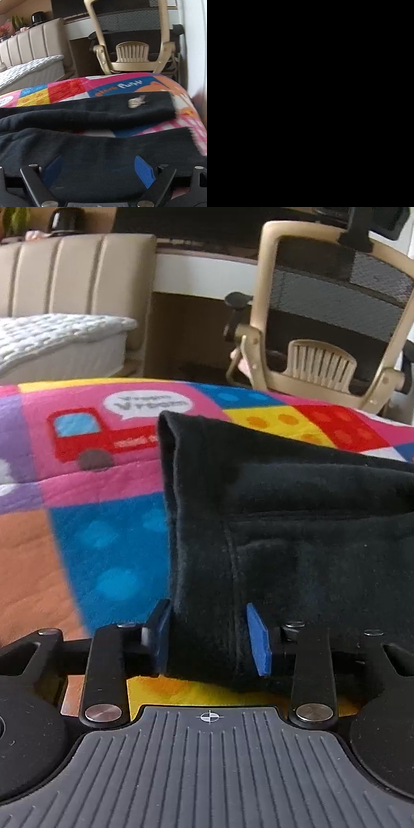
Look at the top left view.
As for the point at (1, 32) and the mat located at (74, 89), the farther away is the point at (1, 32).
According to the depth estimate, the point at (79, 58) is 145.9 cm from the camera.
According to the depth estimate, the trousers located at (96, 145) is 22.9 cm from the camera.
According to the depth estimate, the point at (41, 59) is 128.7 cm from the camera.
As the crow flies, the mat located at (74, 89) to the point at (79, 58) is 112.7 cm.
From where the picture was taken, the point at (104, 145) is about 22.7 cm away.
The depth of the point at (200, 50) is 46.0 cm.
